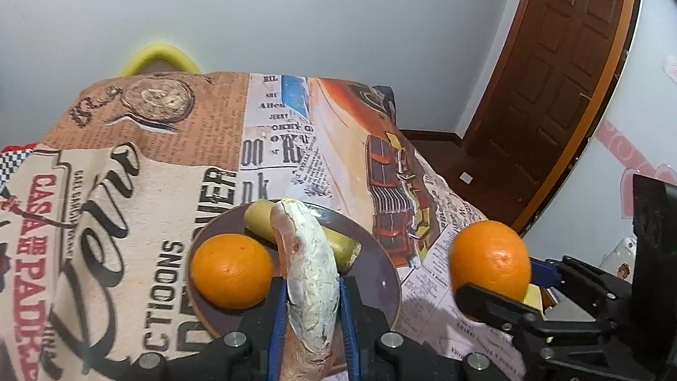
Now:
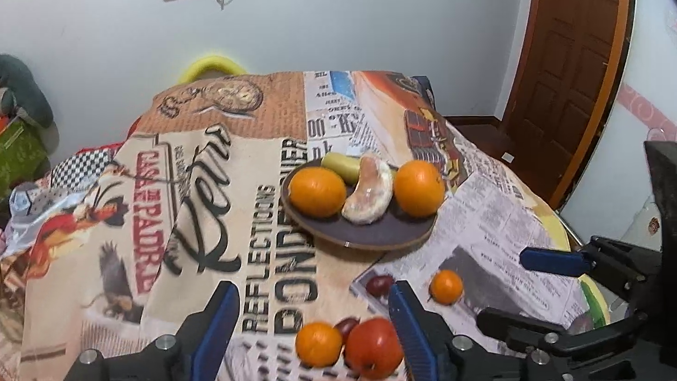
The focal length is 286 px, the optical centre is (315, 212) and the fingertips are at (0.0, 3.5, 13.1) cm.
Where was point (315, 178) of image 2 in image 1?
[230, 255]
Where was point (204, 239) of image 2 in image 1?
[89, 322]
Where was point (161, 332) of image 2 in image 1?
out of view
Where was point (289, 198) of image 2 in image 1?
[193, 280]
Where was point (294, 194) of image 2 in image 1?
[198, 277]
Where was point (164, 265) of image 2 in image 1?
[41, 364]
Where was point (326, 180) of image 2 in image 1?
[246, 258]
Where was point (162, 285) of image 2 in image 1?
out of view
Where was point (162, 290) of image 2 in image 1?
out of view
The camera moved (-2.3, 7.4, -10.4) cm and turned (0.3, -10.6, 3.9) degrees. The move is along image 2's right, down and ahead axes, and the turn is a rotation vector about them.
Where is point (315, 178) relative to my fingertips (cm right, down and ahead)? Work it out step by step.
Match in image 1: (230, 255)
Lens distortion: small
Corrected for the turn = (230, 255) rotated by (-0.3, 10.6, -3.9) degrees = (288, 259)
Shift in y = 259 − 178 = 81 px
Pixels from centre = 259 − 212 = 47 px
Depth = (focal length × move down − pixels from centre × move ahead) ÷ shift = (286 × 7.4 − 47 × (-10.4)) ÷ 81 = (2116.4 − (-488.8)) ÷ 81 = 2605.2 ÷ 81 = 32.2 cm
Right of the camera = (x − centre x) × depth ÷ focal length = (315 − 315) × 32.2 ÷ 286 = 0.0 cm
Down from the camera = (y − centre y) × depth ÷ focal length = (178 − 212) × 32.2 ÷ 286 = -3.8 cm
From the fingertips = (right, down, depth) − fingertips = (0.0, -3.8, 32.2) − (0.0, 3.5, 13.1) = (0.0, -7.3, 19.1) cm
Between the fingers? no
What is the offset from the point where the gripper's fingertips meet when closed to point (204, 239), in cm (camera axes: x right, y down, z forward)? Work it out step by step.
Match in image 1: (89, 322)
Lens distortion: too large to triangulate
Depth by eye ≈ 30.1 cm
Right of the camera ≈ -12.4 cm
Down from the camera ≈ 3.0 cm
From the fingertips = (right, down, depth) − fingertips = (-12.4, 3.0, 30.1) − (0.0, 3.5, 13.1) = (-12.4, -0.5, 17.0) cm
Between the fingers? no
